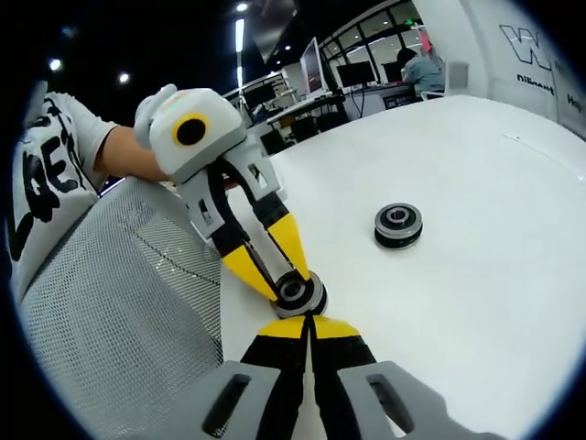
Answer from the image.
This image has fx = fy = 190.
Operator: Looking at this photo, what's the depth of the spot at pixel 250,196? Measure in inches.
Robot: ~5.8 inches.
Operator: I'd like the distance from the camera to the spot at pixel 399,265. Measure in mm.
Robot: ~135 millimeters.
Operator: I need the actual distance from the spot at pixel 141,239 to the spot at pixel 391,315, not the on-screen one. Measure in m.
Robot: ~0.267 meters.
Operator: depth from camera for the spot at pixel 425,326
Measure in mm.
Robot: ~91 millimeters.
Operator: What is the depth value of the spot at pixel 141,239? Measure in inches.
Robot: ~7.0 inches.
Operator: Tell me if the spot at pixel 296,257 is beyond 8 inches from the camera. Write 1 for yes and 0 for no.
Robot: 0
